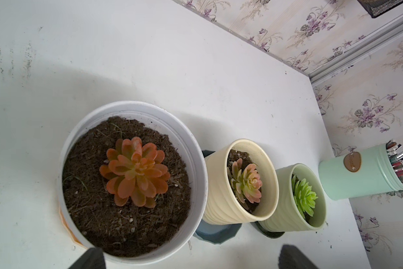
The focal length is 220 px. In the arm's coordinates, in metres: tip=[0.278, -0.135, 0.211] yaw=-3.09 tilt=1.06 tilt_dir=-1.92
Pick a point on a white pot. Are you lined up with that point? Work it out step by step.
White pot: at (129, 108)
Spot straight below the gripper: (119, 254)
Error right in the image ≈ -0.012 m (measured in the arm's xy plane; from this camera angle, the point appears right of the landing spot)
Error up in the image ≈ 0.117 m
Image right, in the arm's axes = (cos(yaw), sin(yaw)) = (cos(-3.09), sin(-3.09)) = (-0.999, -0.052)
Image up, in the arm's axes = (-sin(yaw), cos(yaw)) = (0.052, -0.999)
Move = error right × image right + error up × image up = -0.012 × (-0.999, -0.052) + 0.117 × (0.052, -0.999) = (0.018, -0.116) m
New position = tip + move = (0.278, -0.135) + (0.018, -0.116) = (0.296, -0.251) m
Distance to move = √(0.018² + (-0.116)²) = 0.117 m
Lined up (within 0.02 m)? 0.117 ≥ 0.02, so no
